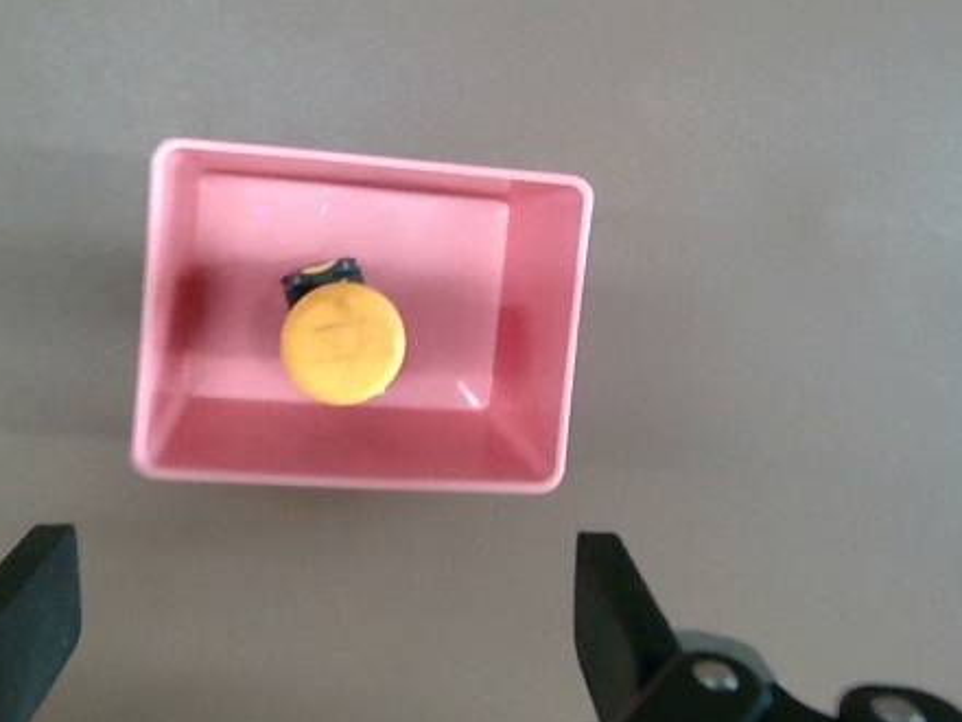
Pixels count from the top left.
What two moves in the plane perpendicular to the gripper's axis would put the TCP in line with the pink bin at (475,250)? right by 4.8 cm / up by 3.5 cm
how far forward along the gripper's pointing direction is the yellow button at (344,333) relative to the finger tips 10.3 cm
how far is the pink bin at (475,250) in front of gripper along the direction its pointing 19.1 cm
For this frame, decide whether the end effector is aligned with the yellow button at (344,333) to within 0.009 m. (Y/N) N
